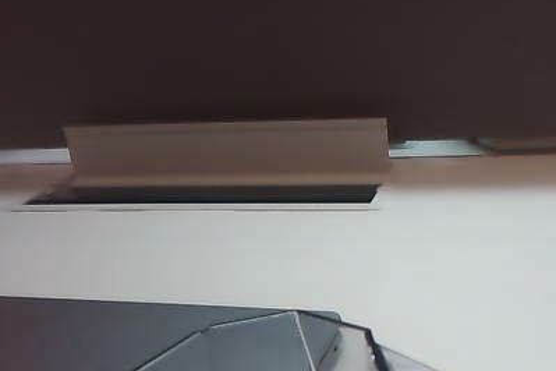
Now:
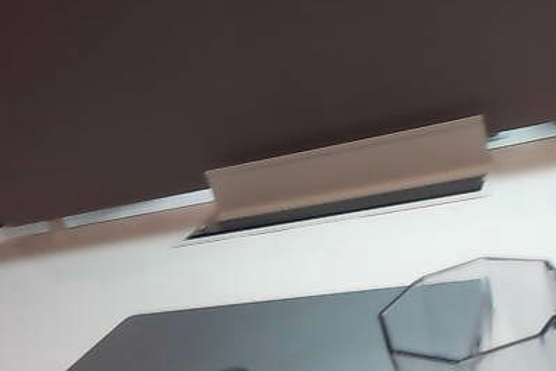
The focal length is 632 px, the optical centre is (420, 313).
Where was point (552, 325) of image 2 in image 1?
out of view
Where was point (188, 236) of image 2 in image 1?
[29, 200]
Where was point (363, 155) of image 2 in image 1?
[249, 140]
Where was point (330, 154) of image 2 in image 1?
[213, 132]
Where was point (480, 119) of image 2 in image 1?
[384, 122]
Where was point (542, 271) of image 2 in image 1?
[362, 344]
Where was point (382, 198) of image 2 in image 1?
[262, 193]
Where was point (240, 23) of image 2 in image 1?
out of view
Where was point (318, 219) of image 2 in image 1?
[183, 205]
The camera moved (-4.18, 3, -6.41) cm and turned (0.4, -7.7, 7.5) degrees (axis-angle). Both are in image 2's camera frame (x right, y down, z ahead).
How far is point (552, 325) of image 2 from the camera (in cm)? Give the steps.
In image 1: out of view, so can't triangulate
Depth ≈ 22.9 cm
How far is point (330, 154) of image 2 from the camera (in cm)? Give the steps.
In image 1: (213, 132)
Lens distortion: small
Without the rotation = (213, 132) rotated by (-0.4, 7.7, -7.5) degrees = (283, 165)
Parallax in x = 283 − 330 = -47 px
Pixels from centre = 283 − 420 = -137 px
Depth = (focal length × move right − pixels from centre × move ahead) ÷ parallax = (632 × (-4.18) − (-137) × (-6.41)) ÷ (-47) = (-2641.76 − 878.17) ÷ (-47) = -3519.93 ÷ (-47) = 74.9 cm
